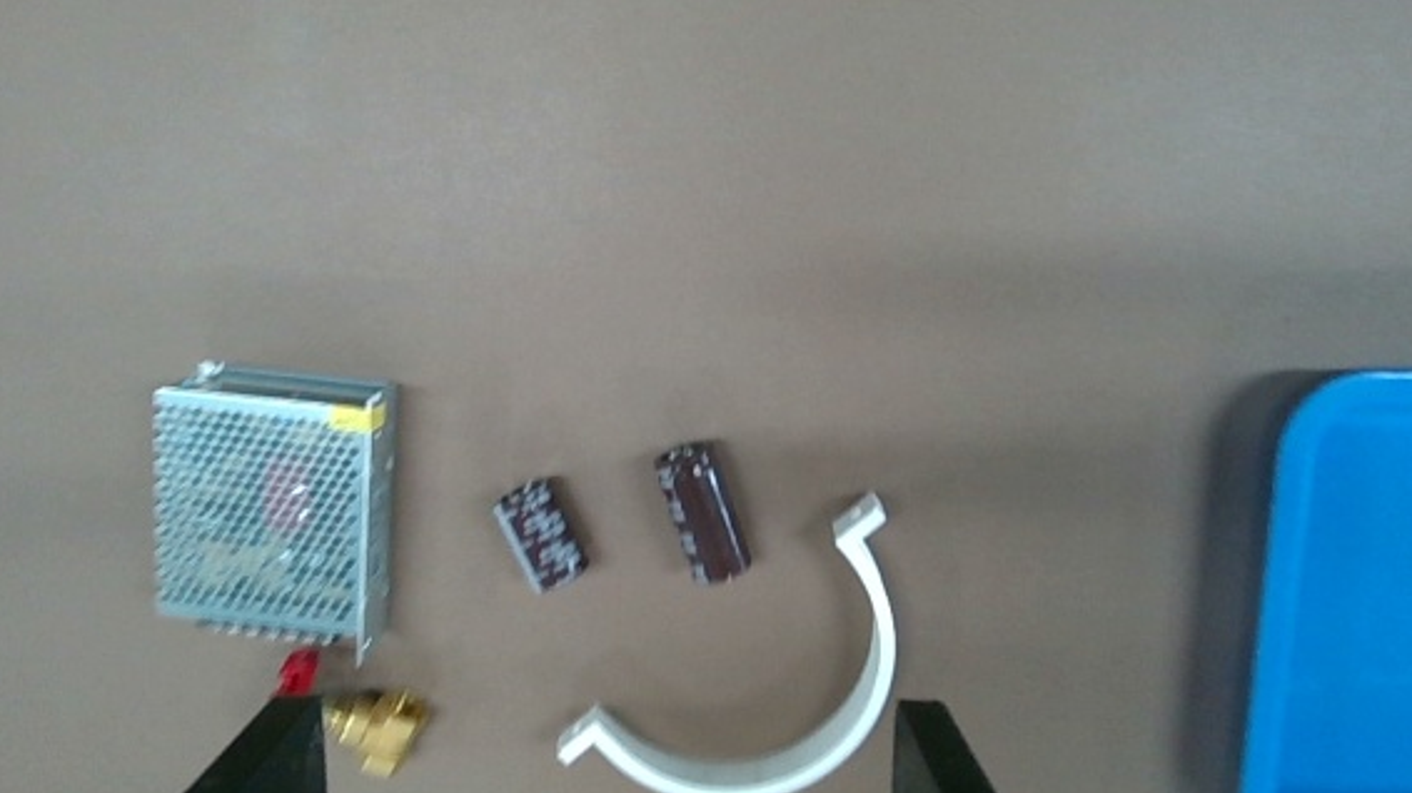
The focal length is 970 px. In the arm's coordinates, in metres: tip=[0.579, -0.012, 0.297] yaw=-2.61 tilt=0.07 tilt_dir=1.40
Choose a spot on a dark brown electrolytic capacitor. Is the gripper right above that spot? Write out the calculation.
Dark brown electrolytic capacitor: pixel (692, 482)
Spot straight below the gripper: (676, 427)
Offset right in the image: about 0.008 m
Offset up in the image: about -0.022 m
Image right, in the arm's axes = (cos(yaw), sin(yaw)) = (cos(-2.61), sin(-2.61)) = (-0.862, -0.507)
Image up, in the arm's axes = (-sin(yaw), cos(yaw)) = (0.507, -0.862)
Move = offset right * image right + offset up * image up = 0.008 * (-0.862, -0.507) + (-0.022) * (0.507, -0.862) = (-0.018, 0.015) m
Goal = tip + move = (0.579, -0.012) + (-0.018, 0.015) = (0.561, 0.003) m
Length of the move = sqrt((-0.018)^2 + 0.015^2) = 0.023 m
Lined up (within 0.02 m)? 0.023 >= 0.02, so no
